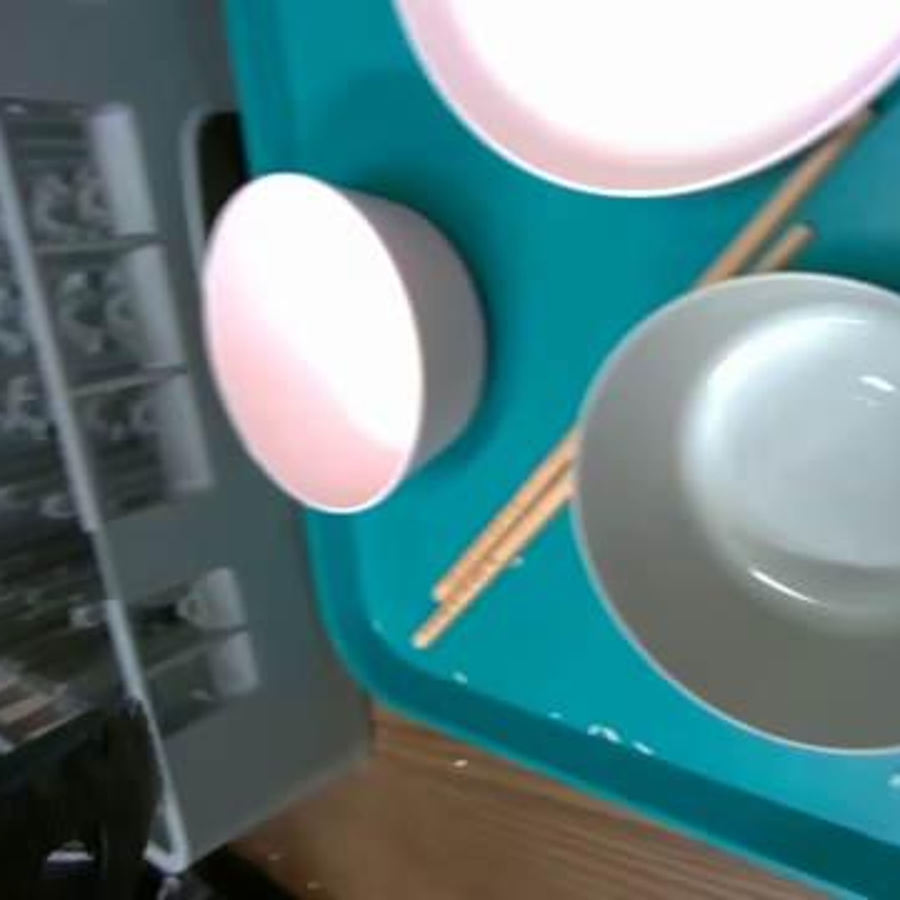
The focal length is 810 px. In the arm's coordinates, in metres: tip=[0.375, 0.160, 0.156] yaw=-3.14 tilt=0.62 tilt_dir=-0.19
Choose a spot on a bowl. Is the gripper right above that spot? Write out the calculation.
Bowl: at (828, 521)
Where the gripper would land: (880, 427)
Gap right in the image ≈ -0.011 m
Gap up in the image ≈ -0.030 m
Image right, in the arm's axes = (cos(yaw), sin(yaw)) = (cos(-3.14), sin(-3.14)) = (-1.000, -0.002)
Image up, in the arm's axes = (-sin(yaw), cos(yaw)) = (0.002, -1.000)
Move = gap right * image right + gap up * image up = -0.011 * (-1.000, -0.002) + (-0.030) * (0.002, -1.000) = (0.011, 0.030) m
Target = tip + move = (0.375, 0.160) + (0.011, 0.030) = (0.386, 0.190) m
Length of the move = sqrt(0.011^2 + 0.030^2) = 0.032 m
Lined up (within 0.02 m)? 0.032 >= 0.02, so no
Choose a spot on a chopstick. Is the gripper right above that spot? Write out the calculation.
Chopstick: at (538, 498)
Where the gripper would land: (880, 427)
Gap right in the image ≈ -0.115 m
Gap up in the image ≈ -0.049 m
Image right, in the arm's axes = (cos(yaw), sin(yaw)) = (cos(-3.14), sin(-3.14)) = (-1.000, -0.002)
Image up, in the arm's axes = (-sin(yaw), cos(yaw)) = (0.002, -1.000)
Move = gap right * image right + gap up * image up = -0.115 * (-1.000, -0.002) + (-0.049) * (0.002, -1.000) = (0.115, 0.049) m
Target = tip + move = (0.375, 0.160) + (0.115, 0.049) = (0.490, 0.209) m
Length of the move = sqrt(0.115^2 + 0.049^2) = 0.125 m
Lined up (within 0.02 m)? 0.125 >= 0.02, so no
